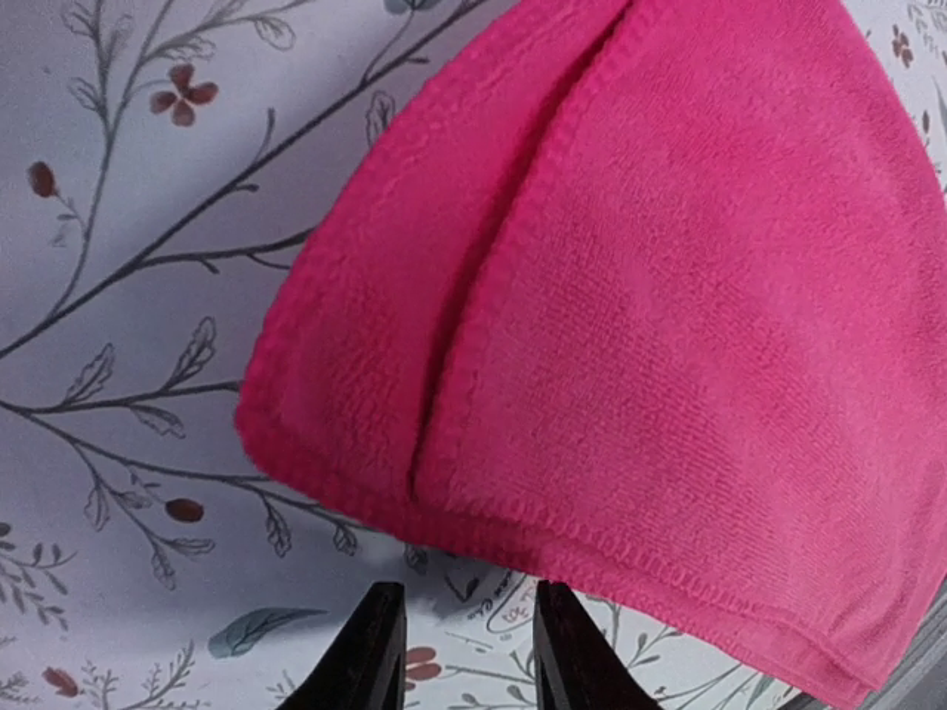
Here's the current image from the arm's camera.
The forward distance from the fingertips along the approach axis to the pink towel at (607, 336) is 2.3 cm.
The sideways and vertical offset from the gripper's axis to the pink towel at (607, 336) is 2.6 cm to the right and 4.9 cm up.
